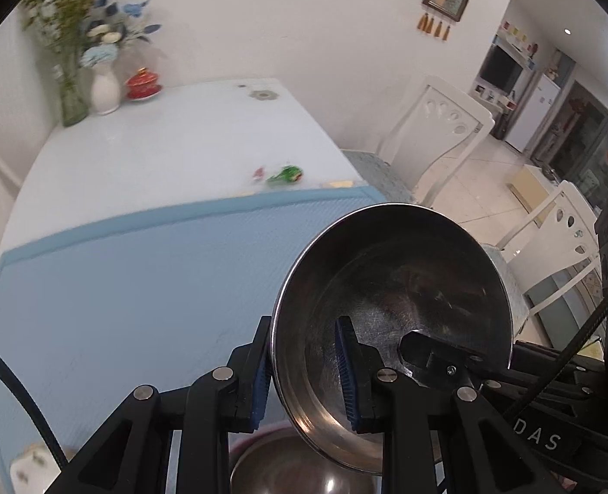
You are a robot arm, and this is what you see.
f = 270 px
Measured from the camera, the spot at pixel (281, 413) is 212 millimeters away.
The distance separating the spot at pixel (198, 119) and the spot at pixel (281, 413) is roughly 622 millimeters.
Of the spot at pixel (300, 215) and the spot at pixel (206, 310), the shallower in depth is the spot at pixel (206, 310).
